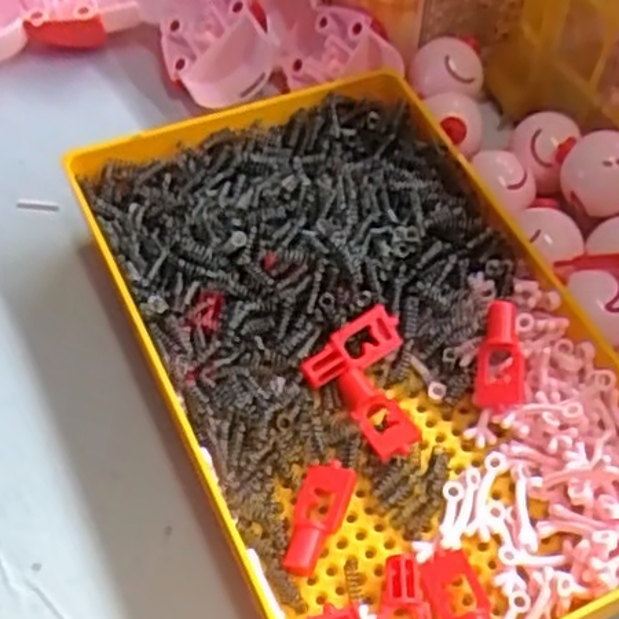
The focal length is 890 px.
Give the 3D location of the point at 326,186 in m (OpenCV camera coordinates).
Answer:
(0.008, -0.047, 0.354)

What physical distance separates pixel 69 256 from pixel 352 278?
0.126 m

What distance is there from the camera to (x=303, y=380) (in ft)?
1.045

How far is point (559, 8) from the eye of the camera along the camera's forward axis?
40.1 cm

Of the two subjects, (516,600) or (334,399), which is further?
(334,399)

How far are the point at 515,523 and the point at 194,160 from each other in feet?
0.643

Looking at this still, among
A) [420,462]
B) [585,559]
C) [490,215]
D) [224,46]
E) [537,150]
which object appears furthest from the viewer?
[224,46]

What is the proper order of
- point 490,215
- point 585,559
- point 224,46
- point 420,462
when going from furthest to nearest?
point 224,46, point 490,215, point 420,462, point 585,559

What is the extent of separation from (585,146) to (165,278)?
178 millimetres

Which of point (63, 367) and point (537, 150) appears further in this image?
point (537, 150)

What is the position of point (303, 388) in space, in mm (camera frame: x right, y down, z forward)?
(-2, 29, 318)

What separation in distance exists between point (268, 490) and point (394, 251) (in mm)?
103

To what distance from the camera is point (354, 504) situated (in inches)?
11.73

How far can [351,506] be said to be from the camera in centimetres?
29.8

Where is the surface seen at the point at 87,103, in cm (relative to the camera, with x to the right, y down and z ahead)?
(-10.5, -9.8, 45.1)

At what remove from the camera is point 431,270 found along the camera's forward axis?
338 millimetres

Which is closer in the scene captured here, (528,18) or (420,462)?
(420,462)

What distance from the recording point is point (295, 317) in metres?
0.332

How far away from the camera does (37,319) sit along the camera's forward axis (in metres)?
0.367

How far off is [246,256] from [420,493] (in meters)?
0.109

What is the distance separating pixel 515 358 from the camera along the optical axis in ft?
1.028

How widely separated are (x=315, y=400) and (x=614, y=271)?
0.419ft

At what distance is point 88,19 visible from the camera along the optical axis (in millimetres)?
443
